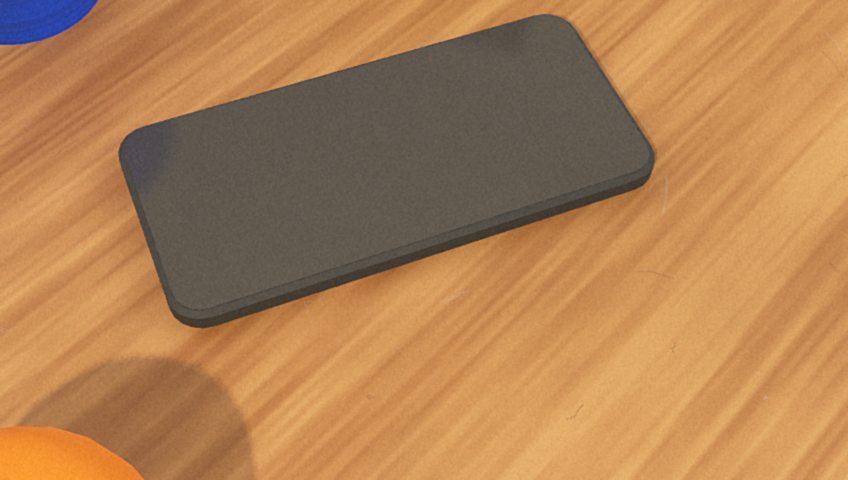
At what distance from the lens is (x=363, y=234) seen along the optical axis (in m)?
0.362

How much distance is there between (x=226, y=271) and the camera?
354 mm

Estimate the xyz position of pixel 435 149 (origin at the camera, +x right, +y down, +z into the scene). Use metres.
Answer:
(0.003, -0.027, 0.380)

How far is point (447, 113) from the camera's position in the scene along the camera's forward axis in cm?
38.9

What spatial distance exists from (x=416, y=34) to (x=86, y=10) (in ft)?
0.360

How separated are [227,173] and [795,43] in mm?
192

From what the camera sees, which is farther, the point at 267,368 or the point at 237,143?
the point at 237,143

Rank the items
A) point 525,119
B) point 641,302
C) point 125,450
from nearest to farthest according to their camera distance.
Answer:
1. point 125,450
2. point 641,302
3. point 525,119

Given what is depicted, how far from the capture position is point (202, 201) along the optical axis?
1.206 feet

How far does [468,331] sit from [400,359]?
21 millimetres

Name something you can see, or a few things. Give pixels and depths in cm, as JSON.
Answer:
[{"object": "phone", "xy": [377, 167], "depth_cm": 37.6}]

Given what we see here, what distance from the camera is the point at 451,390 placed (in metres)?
0.343

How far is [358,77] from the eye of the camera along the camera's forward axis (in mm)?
396

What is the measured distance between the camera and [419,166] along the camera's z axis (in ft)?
1.235

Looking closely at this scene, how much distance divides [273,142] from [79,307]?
0.075 metres

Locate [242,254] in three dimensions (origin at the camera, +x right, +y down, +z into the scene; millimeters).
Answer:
(-51, 4, 357)

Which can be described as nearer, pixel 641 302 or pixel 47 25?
pixel 641 302

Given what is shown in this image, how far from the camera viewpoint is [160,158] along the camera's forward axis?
0.376m
